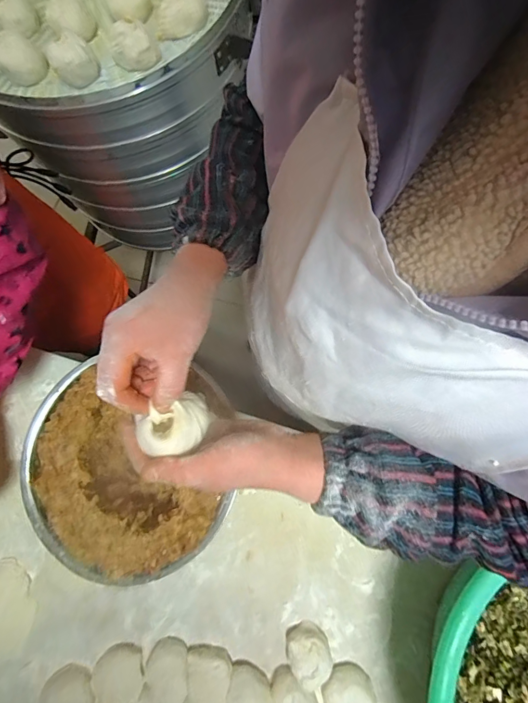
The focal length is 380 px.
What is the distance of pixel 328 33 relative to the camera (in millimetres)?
162

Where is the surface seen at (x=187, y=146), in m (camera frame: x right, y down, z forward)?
(-0.145, -0.393, 0.667)

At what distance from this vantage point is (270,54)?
18.2cm

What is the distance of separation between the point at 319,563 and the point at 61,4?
879mm

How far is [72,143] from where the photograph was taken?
58.4 cm

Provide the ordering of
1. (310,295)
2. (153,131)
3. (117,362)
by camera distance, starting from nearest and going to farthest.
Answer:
(310,295) → (117,362) → (153,131)

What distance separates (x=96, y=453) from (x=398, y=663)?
1.459 feet

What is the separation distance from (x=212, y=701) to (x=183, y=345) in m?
0.446

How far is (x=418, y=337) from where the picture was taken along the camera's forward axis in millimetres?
171

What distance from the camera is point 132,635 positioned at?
0.519m

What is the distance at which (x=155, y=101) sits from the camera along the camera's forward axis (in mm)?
547

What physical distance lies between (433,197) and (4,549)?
0.655 meters

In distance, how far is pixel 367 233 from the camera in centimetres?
16.1

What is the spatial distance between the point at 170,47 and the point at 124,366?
0.556m

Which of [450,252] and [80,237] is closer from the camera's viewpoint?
[450,252]

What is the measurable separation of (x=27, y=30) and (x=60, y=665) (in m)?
0.896

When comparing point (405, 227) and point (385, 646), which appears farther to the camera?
point (385, 646)

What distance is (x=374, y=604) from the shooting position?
20.60 inches

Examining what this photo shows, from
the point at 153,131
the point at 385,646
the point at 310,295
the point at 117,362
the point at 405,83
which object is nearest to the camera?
the point at 405,83

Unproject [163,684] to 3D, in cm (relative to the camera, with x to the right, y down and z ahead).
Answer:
(-11.8, 38.1, 49.7)

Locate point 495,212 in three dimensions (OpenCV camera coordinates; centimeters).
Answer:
(8.8, -5.5, 14.0)

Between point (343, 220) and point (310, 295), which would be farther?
point (310, 295)

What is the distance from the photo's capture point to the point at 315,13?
6.24 inches
